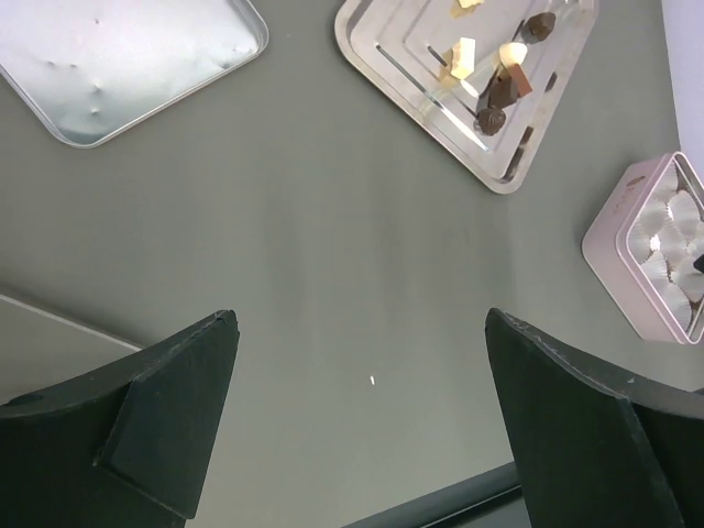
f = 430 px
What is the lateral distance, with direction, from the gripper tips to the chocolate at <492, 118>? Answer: Right 14.0 cm
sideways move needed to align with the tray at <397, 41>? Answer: Right 3.5 cm
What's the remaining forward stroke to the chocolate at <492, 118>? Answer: 33.5 cm
